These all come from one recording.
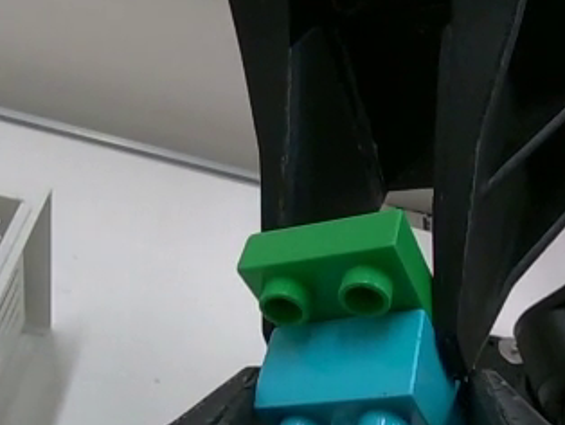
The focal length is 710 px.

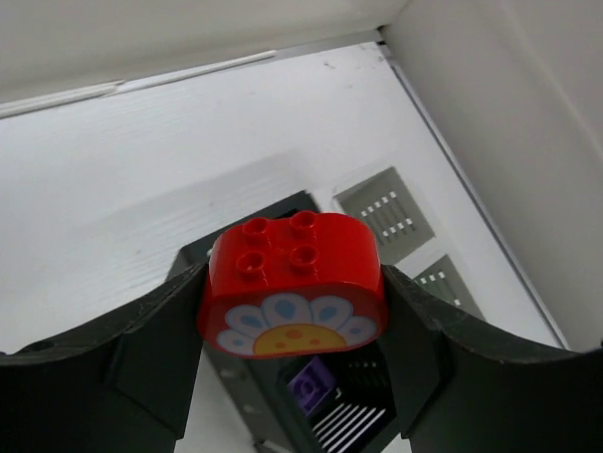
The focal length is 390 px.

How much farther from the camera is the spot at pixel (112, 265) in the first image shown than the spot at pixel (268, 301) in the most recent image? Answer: 463 millimetres
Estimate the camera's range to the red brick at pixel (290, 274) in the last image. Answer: Around 114 millimetres
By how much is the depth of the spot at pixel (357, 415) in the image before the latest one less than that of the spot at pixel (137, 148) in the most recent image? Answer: 277 millimetres
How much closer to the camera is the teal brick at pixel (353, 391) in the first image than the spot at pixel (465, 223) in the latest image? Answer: 432 millimetres
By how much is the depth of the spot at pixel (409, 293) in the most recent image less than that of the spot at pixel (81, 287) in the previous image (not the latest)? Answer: 448 millimetres
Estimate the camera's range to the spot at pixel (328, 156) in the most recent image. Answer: Around 489 millimetres
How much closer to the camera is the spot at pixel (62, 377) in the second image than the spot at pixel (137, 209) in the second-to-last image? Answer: 573 millimetres
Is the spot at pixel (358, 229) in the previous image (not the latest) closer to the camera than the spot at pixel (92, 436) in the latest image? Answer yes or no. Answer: No
